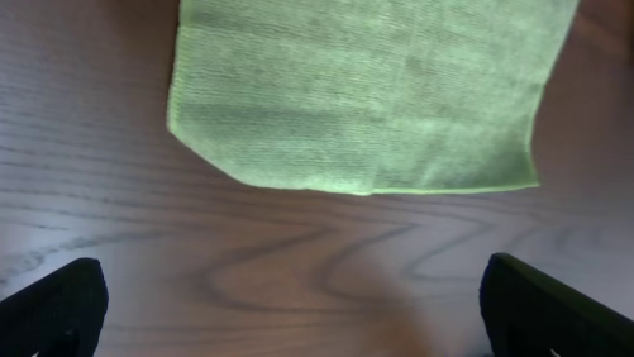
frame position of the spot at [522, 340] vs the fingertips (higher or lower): lower
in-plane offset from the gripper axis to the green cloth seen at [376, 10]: right by 0.054 meters, up by 0.029 meters
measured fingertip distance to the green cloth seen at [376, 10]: 0.190 meters
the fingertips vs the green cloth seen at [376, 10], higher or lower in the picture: lower
